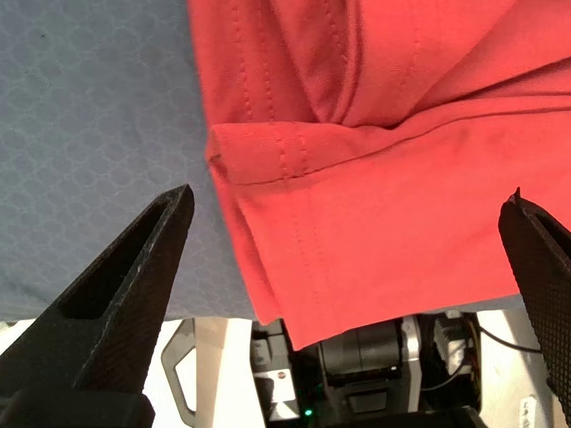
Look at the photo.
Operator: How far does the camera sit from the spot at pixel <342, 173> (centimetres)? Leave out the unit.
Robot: 13.2
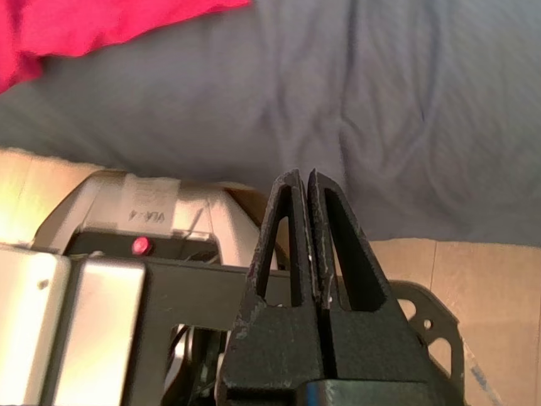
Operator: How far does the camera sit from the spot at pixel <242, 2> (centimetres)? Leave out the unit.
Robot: 32.5
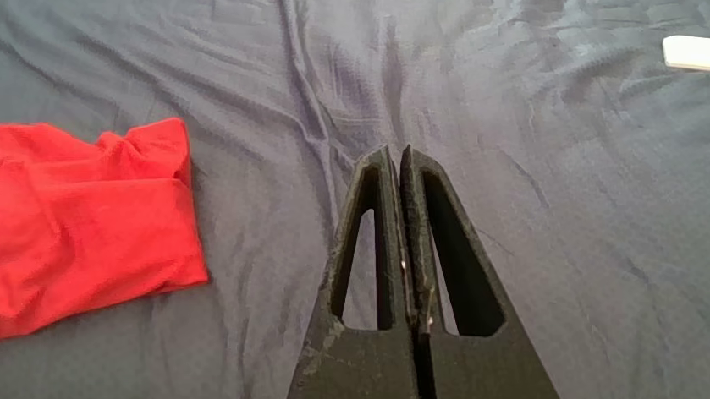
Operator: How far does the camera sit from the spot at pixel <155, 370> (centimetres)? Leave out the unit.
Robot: 34.6
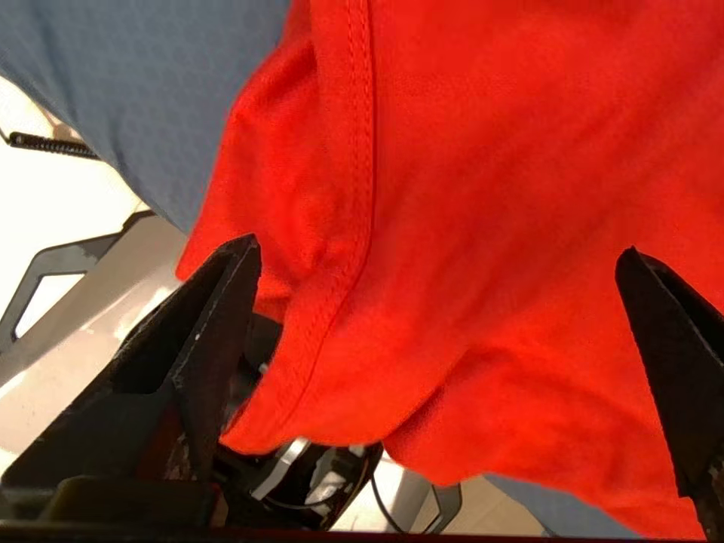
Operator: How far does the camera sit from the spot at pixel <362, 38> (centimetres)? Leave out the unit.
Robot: 13.2
